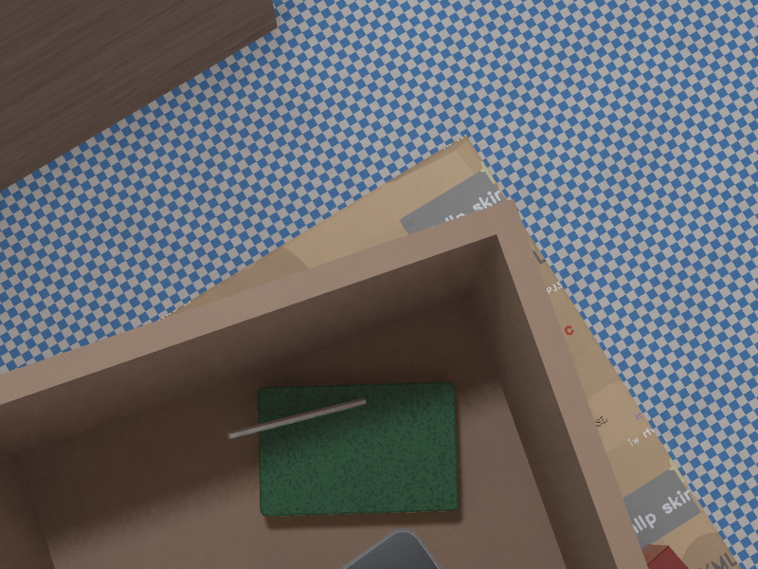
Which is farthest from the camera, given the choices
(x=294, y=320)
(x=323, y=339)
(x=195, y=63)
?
(x=195, y=63)

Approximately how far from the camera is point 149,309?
5.493ft

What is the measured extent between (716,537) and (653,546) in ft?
0.170

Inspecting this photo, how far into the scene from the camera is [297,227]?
1686mm

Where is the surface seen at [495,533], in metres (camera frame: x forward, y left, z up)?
(0.984, -0.066, -0.142)

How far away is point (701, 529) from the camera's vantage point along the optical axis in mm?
988

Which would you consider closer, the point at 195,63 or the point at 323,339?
the point at 323,339

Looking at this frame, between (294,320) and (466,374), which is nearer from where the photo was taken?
(294,320)

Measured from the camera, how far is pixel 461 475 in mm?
989

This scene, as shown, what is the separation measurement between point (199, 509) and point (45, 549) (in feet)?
0.291

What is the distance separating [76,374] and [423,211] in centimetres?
29.7

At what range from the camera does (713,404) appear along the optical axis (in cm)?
166.4

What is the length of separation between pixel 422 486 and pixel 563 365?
8.07 inches

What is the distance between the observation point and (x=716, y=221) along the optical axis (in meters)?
1.689

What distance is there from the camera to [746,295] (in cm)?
167.9

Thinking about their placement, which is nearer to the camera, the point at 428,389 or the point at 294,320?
the point at 294,320

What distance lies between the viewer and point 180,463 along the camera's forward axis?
989 millimetres

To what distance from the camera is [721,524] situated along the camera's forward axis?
1648mm

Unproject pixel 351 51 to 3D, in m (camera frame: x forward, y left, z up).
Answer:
(1.711, 0.027, 0.230)

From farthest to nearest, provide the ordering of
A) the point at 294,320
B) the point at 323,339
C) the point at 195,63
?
the point at 195,63 > the point at 323,339 > the point at 294,320

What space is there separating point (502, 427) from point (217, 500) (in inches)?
6.63

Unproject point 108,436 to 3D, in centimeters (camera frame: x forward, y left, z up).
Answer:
(99.1, 15.5, -8.7)

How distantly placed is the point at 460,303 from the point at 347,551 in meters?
0.156
